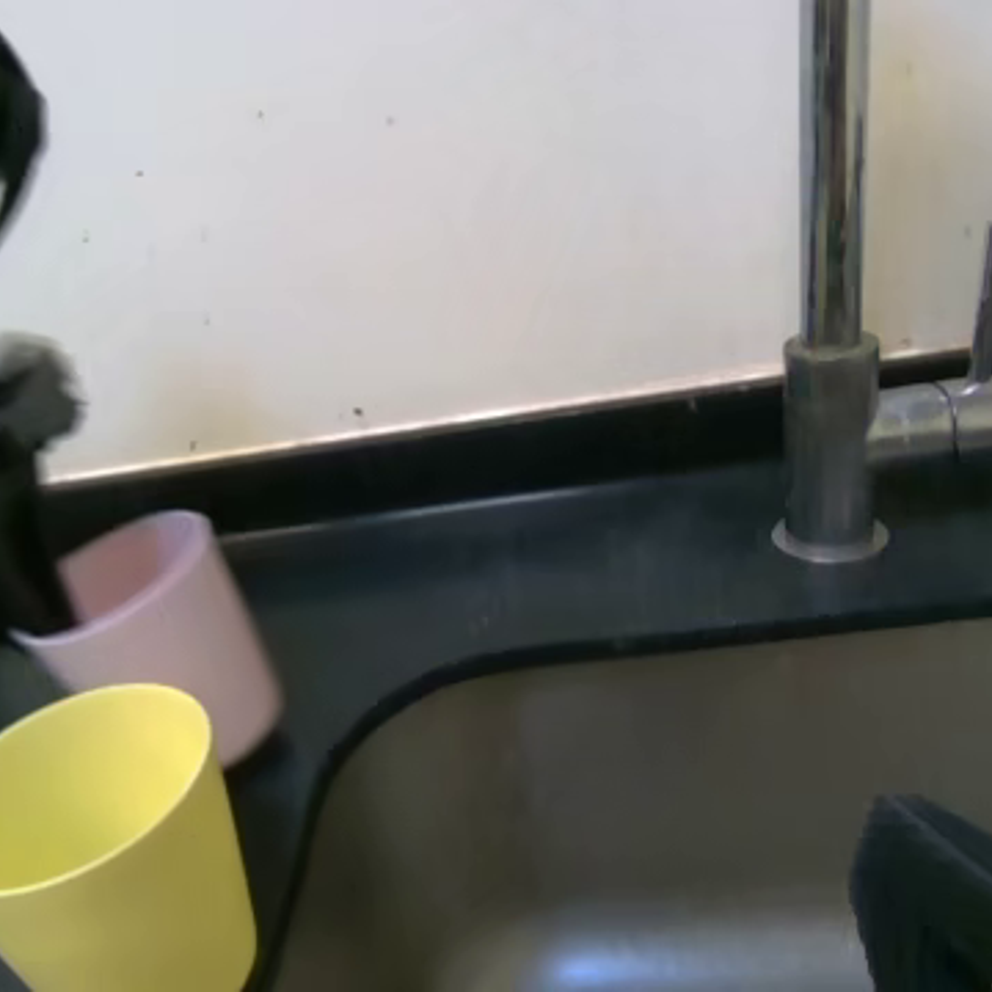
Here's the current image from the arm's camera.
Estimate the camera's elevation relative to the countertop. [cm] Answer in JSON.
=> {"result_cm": 24.1}
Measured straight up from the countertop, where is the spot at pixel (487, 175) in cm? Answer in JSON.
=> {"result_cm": 16.9}
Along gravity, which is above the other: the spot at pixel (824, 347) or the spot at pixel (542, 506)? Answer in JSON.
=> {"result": "spot at pixel (824, 347)"}
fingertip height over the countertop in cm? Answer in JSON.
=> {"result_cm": 16.6}
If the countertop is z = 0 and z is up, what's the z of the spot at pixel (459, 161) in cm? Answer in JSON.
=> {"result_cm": 17.8}
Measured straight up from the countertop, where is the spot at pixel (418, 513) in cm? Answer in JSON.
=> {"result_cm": 0.0}
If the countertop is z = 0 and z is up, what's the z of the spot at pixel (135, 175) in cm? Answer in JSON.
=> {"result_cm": 20.1}
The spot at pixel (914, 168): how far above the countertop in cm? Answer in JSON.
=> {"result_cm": 13.6}
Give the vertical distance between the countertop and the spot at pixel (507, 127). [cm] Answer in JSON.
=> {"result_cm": 19.0}
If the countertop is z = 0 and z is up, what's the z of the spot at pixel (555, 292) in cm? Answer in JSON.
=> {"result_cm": 10.5}
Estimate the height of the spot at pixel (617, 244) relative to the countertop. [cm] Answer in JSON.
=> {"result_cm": 12.4}
